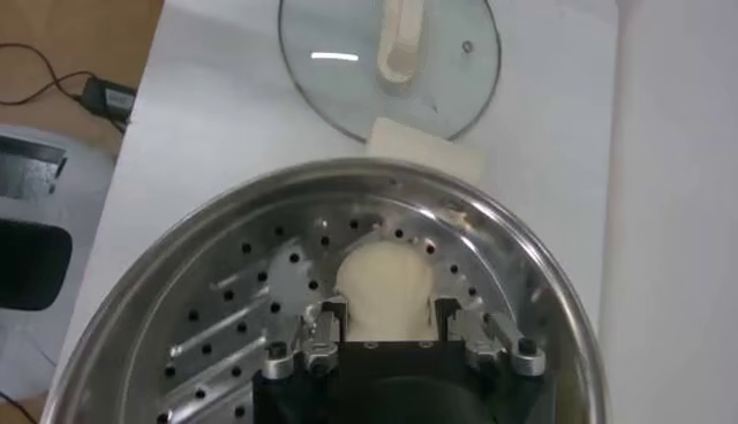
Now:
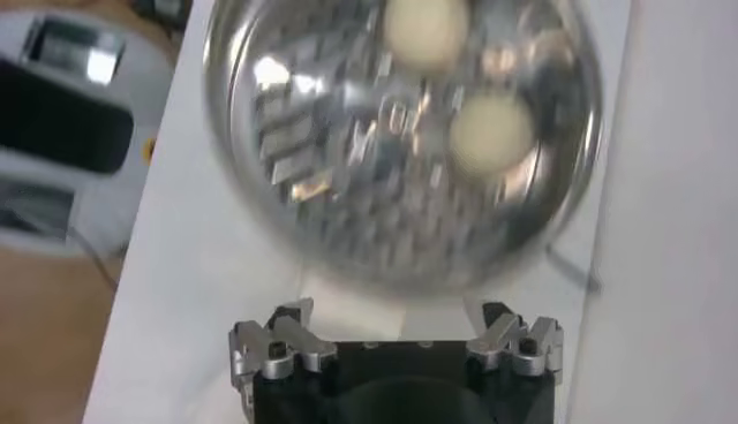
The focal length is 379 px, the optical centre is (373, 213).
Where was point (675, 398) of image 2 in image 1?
out of view
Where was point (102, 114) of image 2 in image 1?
[34, 241]
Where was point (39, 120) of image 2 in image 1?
out of view
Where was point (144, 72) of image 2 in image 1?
[87, 186]
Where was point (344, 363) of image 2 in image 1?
on the gripper
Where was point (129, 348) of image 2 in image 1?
out of view
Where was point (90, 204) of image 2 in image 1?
[17, 345]
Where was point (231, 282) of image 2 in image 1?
out of view
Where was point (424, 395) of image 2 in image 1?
on the gripper
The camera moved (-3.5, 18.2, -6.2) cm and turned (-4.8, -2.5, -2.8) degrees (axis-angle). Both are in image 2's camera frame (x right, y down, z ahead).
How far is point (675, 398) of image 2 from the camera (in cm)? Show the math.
In image 1: out of view, so can't triangulate
Depth ≈ 45.3 cm
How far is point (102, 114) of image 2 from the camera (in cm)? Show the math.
In image 1: (34, 241)
Lens distortion: small
With the camera's turn undone = (34, 241) rotated by (4.8, 2.5, 2.8) degrees = (63, 193)
Disparity in y = 193 - 114 = 79 px
Pixels from centre = 193 - 213 = -20 px
Depth = (focal length * move down - pixels from centre * move ahead) / disparity = (379 * 18.2 - (-20) * (-6.2)) / 79 = (6897.8 - 124) / 79 = 6773.8 / 79 = 85.7 cm
